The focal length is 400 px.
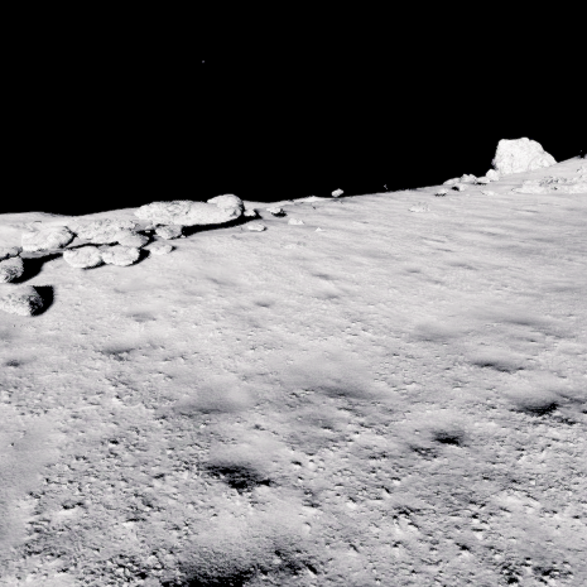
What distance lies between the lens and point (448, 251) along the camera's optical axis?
11.3m

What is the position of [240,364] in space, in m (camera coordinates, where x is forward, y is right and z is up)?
(6.11, -0.81, -1.05)

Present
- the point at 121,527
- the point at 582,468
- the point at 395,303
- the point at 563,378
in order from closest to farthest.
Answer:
the point at 121,527 < the point at 582,468 < the point at 563,378 < the point at 395,303

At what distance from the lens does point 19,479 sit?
12.5 ft

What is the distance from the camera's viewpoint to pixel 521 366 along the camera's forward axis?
19.9 ft

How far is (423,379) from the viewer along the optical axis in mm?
5738

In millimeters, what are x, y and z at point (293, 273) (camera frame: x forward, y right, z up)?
(9428, -16, 489)

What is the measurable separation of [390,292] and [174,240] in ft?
19.7

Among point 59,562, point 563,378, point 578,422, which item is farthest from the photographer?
point 563,378

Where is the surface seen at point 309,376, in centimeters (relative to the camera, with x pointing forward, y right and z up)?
(583, 22, -117)

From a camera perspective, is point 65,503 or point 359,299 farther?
point 359,299

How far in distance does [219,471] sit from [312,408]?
4.88 ft

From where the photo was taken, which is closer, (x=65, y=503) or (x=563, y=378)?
(x=65, y=503)

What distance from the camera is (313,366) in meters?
6.11

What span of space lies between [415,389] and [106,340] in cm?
486

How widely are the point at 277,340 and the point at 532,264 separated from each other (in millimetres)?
7626

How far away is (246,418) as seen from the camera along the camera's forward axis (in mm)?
4869

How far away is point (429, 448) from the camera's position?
4.43m

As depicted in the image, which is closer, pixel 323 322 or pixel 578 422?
pixel 578 422

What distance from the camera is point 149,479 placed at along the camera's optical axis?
3892 millimetres

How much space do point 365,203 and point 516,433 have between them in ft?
45.3

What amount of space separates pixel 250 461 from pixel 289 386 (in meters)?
1.52

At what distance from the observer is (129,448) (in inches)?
168
